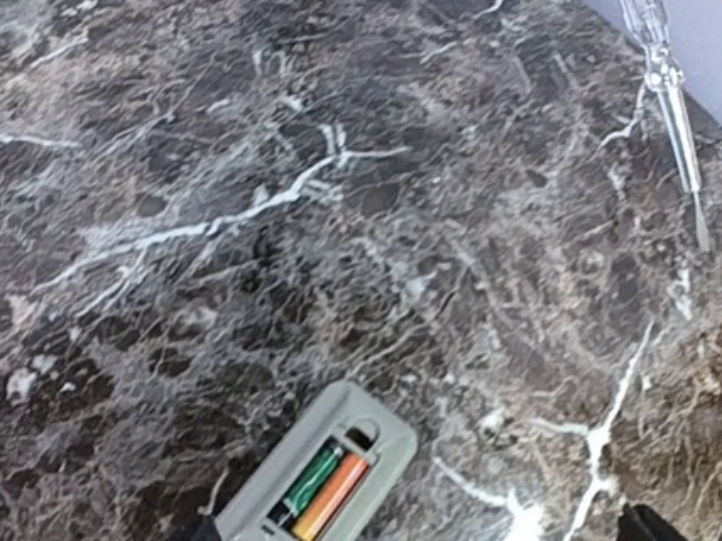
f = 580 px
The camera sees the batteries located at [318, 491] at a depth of 8.8 in.
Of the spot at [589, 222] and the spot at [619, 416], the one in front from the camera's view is the spot at [619, 416].
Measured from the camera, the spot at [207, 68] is 13.4 in away.
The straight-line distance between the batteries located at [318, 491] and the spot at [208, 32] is 11.4 in.
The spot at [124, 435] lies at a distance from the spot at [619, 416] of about 10.3 in.
